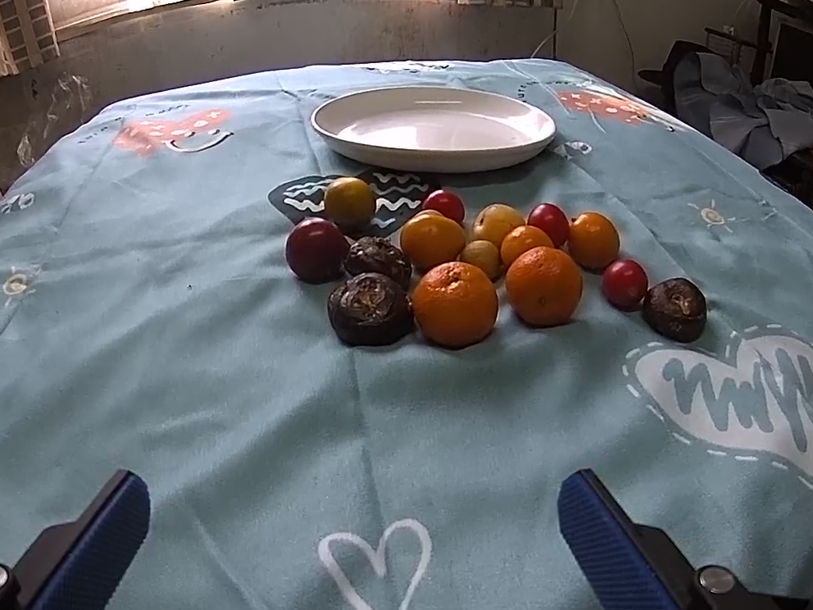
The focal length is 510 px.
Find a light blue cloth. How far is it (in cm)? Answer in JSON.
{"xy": [121, 317], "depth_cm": 29.9}
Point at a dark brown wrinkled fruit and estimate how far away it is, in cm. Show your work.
Location: (367, 307)
Edges: (330, 322), (407, 299)
Span in pixels = √((407 - 330)² + (322 - 299)²) = 80 px
True span ≈ 4.3 cm
Distance from the camera = focal length · true span / span in pixels = 510 · 4.3 / 80 = 27.4 cm
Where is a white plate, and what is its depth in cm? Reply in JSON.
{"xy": [417, 129], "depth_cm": 52.7}
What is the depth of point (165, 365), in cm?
26.7
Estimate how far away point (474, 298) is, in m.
0.25
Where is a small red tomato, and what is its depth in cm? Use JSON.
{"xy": [622, 280], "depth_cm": 27.8}
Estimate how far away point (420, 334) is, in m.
0.27
